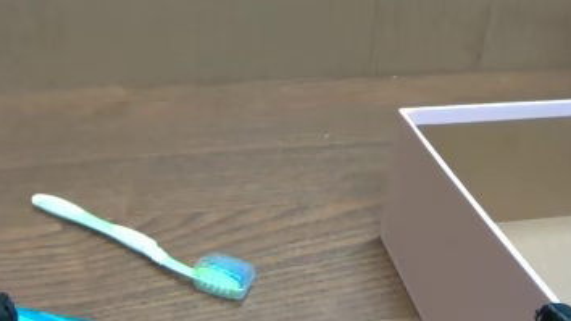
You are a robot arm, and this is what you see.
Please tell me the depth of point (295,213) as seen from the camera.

From the viewpoint of this photo, point (295,213) is 40.8cm away.

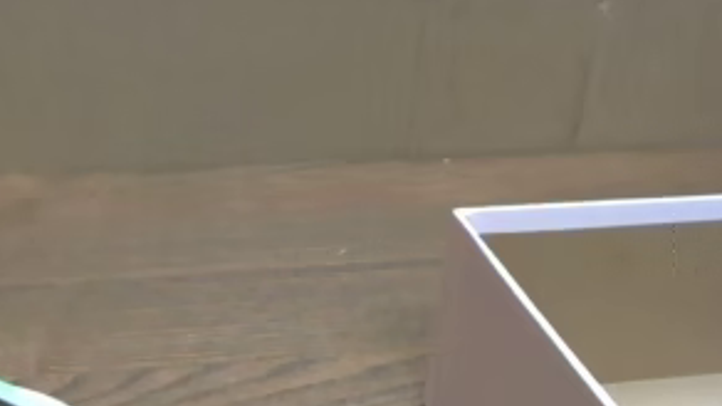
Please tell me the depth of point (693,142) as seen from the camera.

From the viewpoint of this photo, point (693,142) is 73.3cm away.

